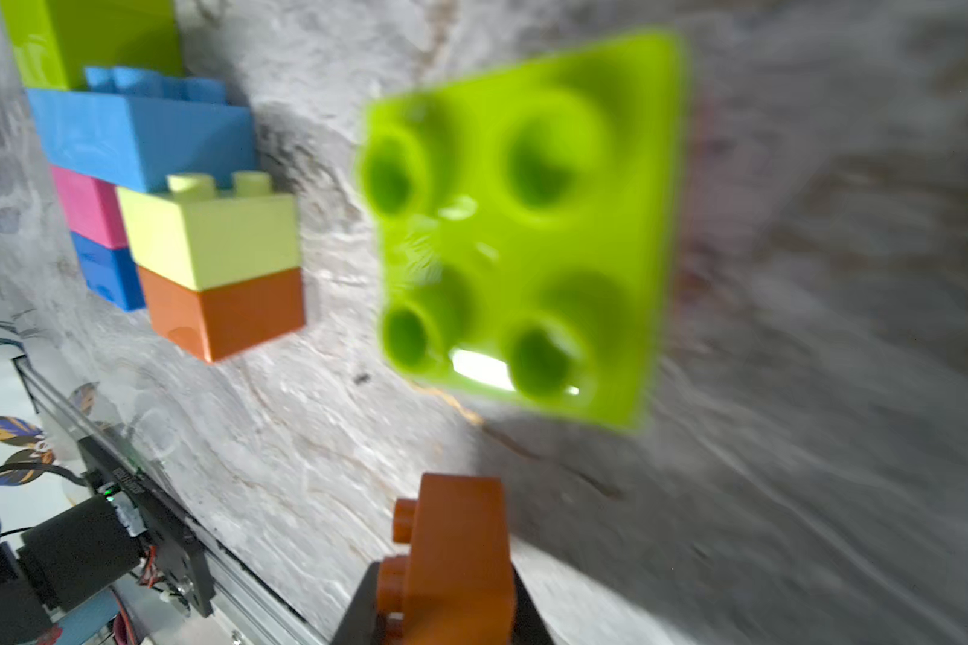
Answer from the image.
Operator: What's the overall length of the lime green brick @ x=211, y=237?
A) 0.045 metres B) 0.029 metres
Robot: A)
